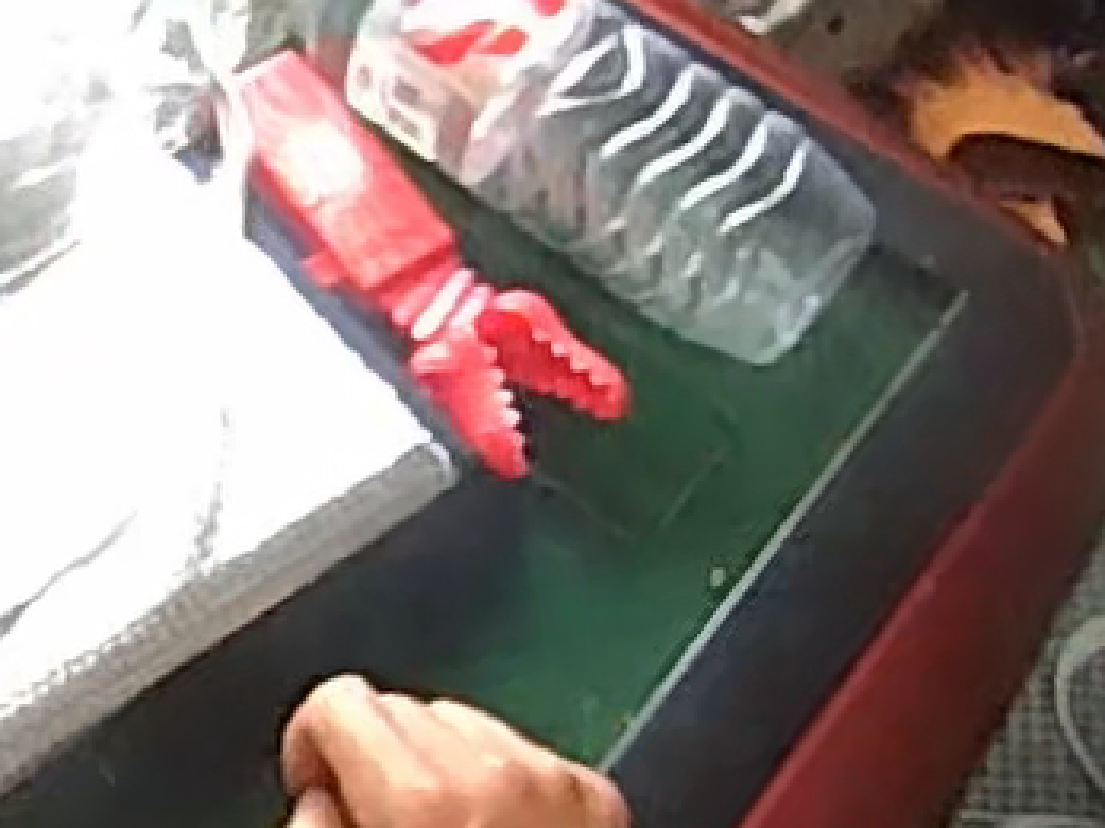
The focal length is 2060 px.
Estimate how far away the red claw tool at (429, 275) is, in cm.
61.2
